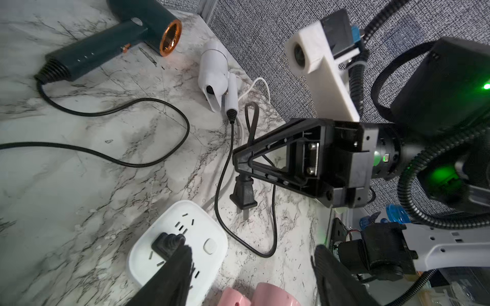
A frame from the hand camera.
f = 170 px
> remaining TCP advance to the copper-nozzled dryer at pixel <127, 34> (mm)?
277 mm
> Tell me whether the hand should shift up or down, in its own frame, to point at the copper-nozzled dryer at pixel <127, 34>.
up
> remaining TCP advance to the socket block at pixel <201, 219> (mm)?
106 mm
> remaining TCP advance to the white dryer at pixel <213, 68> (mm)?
321 mm
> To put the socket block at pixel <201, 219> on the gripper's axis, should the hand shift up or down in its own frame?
down
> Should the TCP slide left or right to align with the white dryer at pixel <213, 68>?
left
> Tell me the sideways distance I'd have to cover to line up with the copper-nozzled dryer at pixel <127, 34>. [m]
left 0.204 m
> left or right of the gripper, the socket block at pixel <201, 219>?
left
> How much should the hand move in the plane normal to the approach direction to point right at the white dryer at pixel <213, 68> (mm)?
left 74 mm, up 79 mm
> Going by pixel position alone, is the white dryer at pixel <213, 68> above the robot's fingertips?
yes
